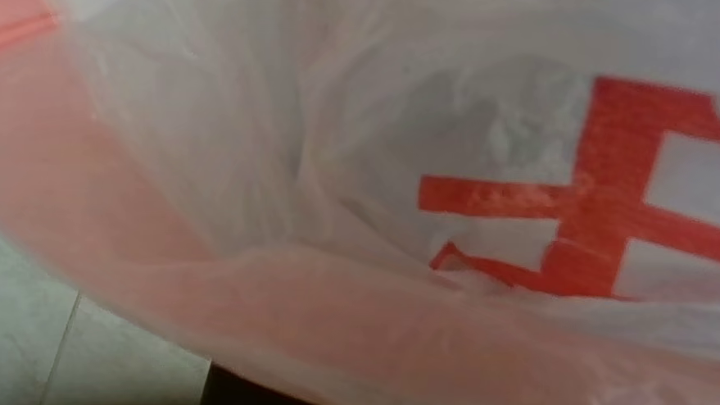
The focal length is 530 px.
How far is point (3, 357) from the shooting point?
47.2cm

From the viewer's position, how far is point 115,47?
26.0cm

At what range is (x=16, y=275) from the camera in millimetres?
413

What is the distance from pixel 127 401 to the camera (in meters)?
0.510

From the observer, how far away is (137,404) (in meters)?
0.513

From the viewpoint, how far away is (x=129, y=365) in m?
0.493

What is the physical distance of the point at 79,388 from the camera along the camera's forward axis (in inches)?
19.66

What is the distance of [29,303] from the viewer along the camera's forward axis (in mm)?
436
